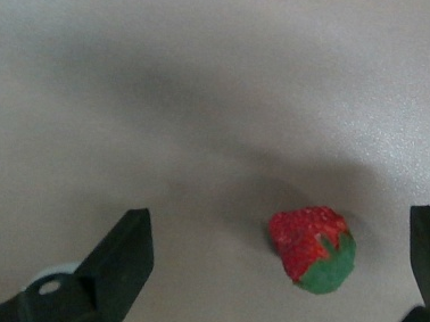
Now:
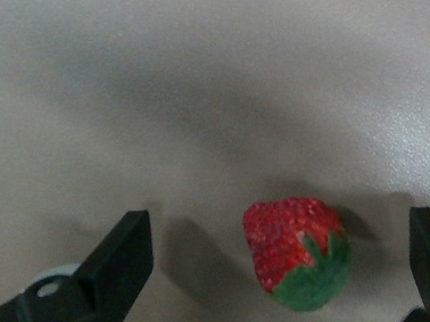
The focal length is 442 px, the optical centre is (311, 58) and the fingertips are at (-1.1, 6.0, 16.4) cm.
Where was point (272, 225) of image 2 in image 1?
[294, 230]
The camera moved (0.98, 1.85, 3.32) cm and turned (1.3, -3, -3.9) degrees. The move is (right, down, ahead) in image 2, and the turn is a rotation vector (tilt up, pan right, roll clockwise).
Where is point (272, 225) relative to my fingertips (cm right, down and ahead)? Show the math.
Same point in image 1: (294, 230)
Lens distortion: small
Corrected for the turn = (294, 230) rotated by (-1.3, 3, 3.9) degrees = (305, 241)
Disparity in x = 305 - 272 = 33 px
Pixels from centre = 305 - 311 = -6 px
Depth = (focal length * move right - pixels from centre * move ahead) / disparity = (442 * 0.98 - (-6) * 3.32) / 33 = (433.16 - (-19.92)) / 33 = 453.08 / 33 = 13.7 cm
Right of the camera = (x - centre x) * depth / focal length = (272 - 311) * 13.7 / 442 = -1.2 cm
Down from the camera = (y - centre y) * depth / focal length = (225 - 58) * 13.7 / 442 = 5.2 cm
Offset = (right, down, depth) - fingertips = (-1.2, 5.2, 13.7) - (-1.1, 6.0, 16.4) = (-0.1, -0.8, -2.7) cm
If I closed now, would that point be between the fingertips? maybe
